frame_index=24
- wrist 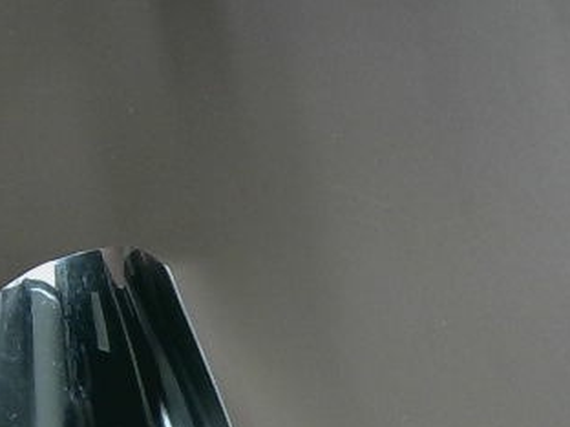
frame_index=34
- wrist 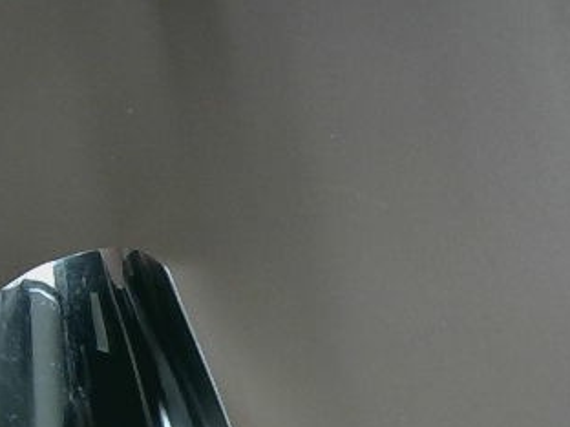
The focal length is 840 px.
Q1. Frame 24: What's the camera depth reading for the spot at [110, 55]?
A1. The camera is 0.343 m from the spot at [110, 55].

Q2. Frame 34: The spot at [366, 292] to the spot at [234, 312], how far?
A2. Just about 0.053 m.

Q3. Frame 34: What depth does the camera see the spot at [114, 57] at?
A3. Approximately 0.343 m.

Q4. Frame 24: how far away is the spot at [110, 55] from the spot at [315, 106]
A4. I'd say 0.082 m.

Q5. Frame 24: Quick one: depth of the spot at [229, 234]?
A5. Roughly 0.336 m.

